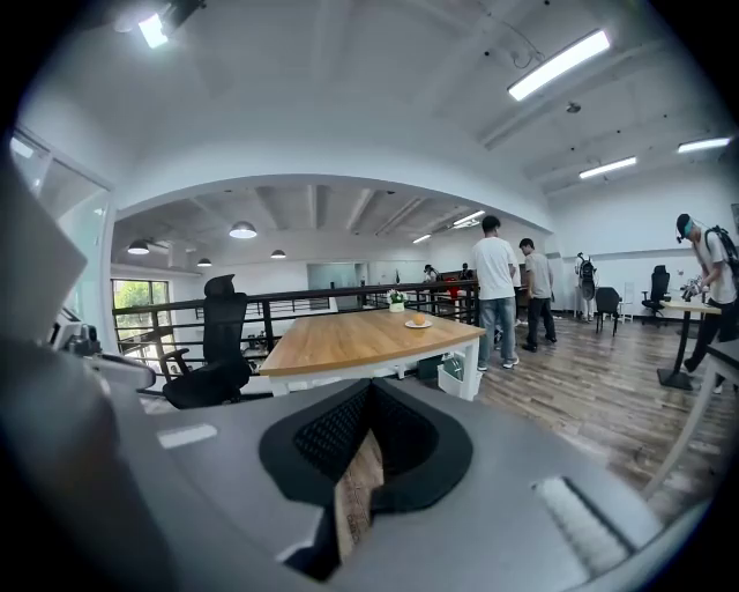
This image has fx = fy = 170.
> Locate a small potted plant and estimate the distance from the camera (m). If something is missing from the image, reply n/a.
<396, 302>, 1.45 m
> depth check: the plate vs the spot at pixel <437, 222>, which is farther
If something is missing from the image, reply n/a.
The spot at pixel <437, 222>.
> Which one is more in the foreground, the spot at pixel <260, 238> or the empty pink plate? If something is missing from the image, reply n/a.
n/a
